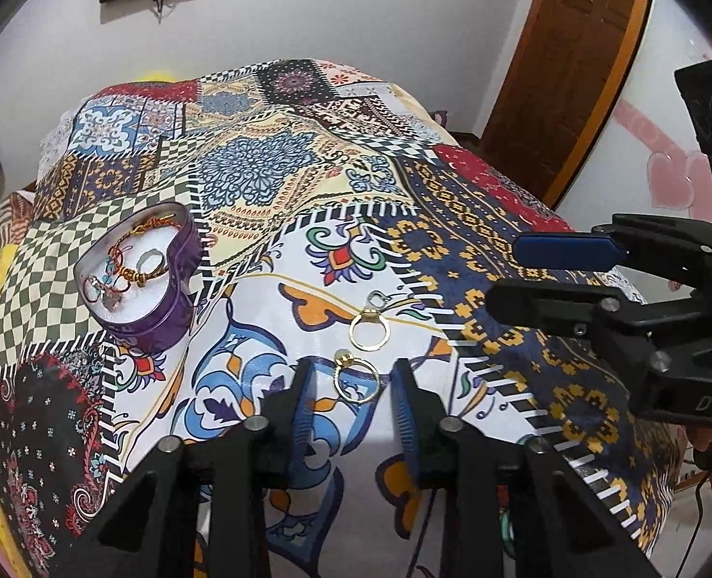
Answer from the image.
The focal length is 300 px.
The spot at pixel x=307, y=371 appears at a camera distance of 10.7 centimetres.
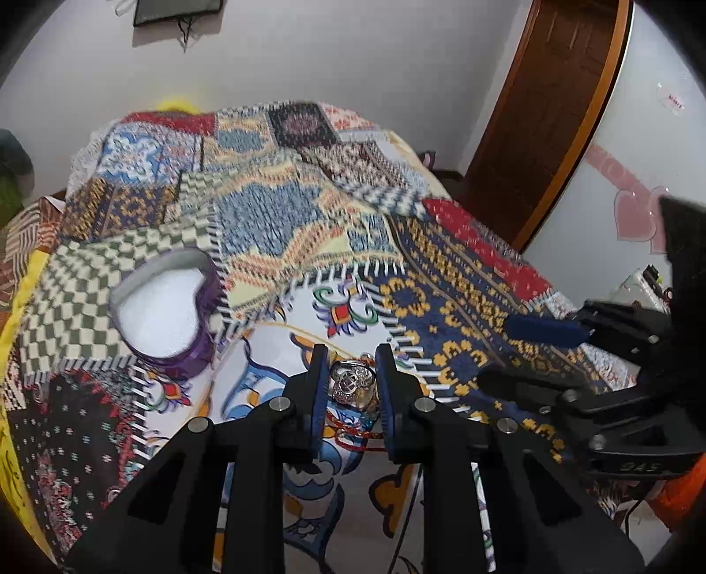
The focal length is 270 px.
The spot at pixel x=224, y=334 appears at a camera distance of 18.8 centimetres.
